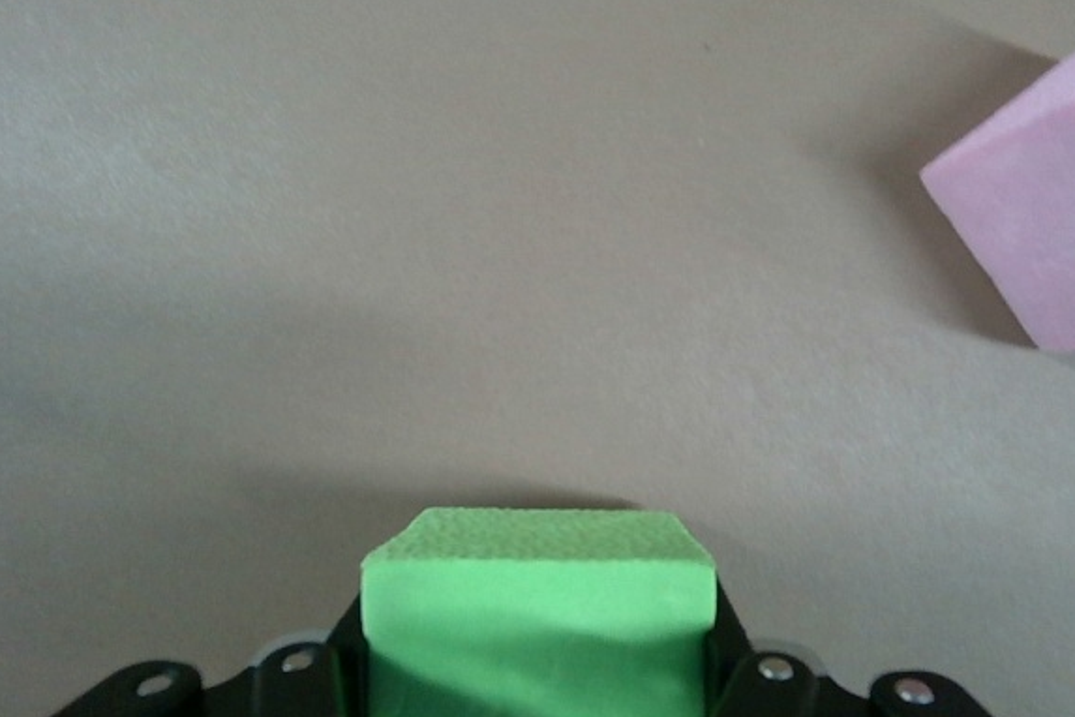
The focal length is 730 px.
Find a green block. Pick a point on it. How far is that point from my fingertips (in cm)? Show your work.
Where the fingertips would meet: pixel (549, 617), depth ≈ 16.4 cm
Green block: pixel (533, 635), depth ≈ 11.8 cm
Forward = object depth − fingertip depth = 11.8 − 16.4 = -4.6 cm
Right of the fingertips ≈ 0.0 cm
Down from the fingertips ≈ -1.4 cm
Total distance = √(forward² + right² + down²) = √((-4.6)² + 0.0² + (-1.4)²) = 4.8 cm
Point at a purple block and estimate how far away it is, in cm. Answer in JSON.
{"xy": [1066, 192], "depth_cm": 16.8}
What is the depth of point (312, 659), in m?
0.114
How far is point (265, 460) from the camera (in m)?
0.179
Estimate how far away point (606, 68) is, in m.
0.195
